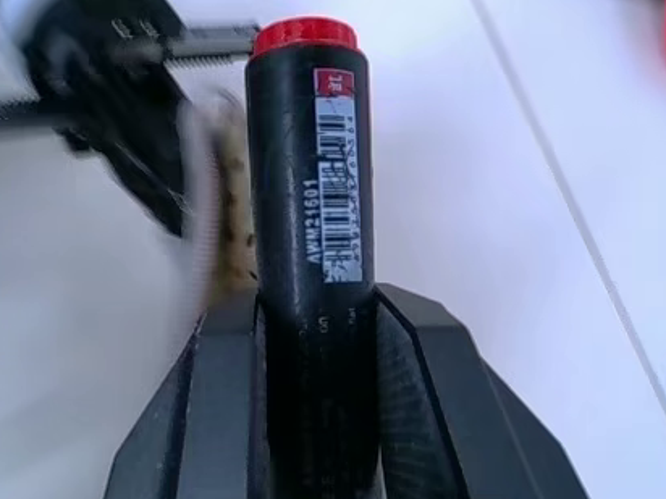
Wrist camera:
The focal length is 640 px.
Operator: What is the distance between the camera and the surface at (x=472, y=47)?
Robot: 43.3 cm
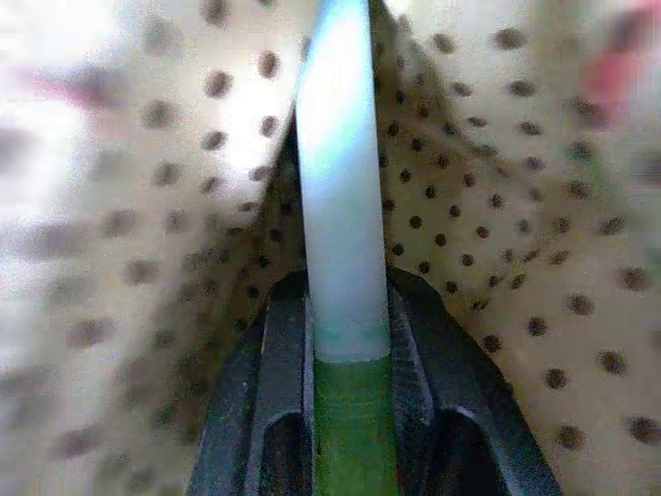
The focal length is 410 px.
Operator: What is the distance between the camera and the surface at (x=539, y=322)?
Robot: 8.0 cm
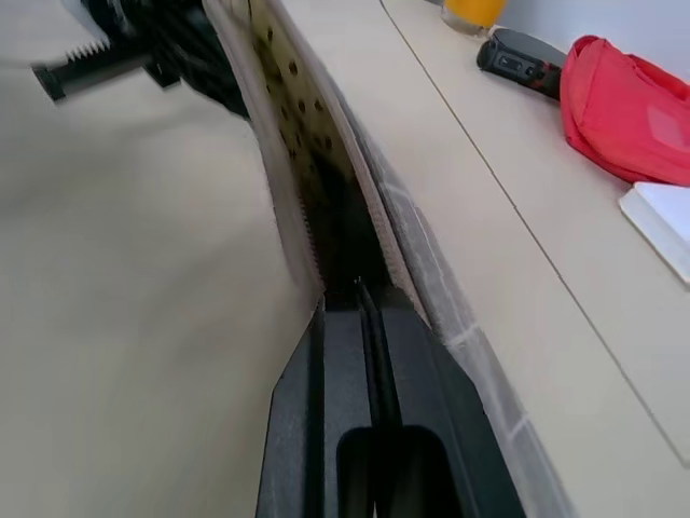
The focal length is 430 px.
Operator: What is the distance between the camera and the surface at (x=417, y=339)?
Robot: 7.0 cm
